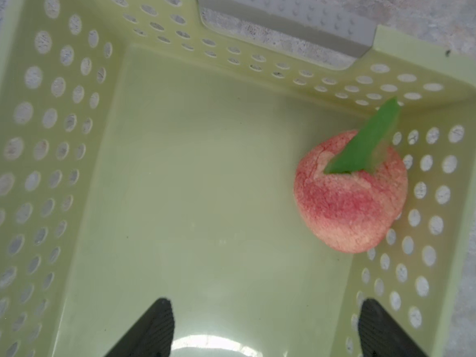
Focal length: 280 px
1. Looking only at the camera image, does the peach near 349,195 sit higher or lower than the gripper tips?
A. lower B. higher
B
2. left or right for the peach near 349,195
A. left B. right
B
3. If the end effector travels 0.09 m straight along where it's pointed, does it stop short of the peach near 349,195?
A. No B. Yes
A
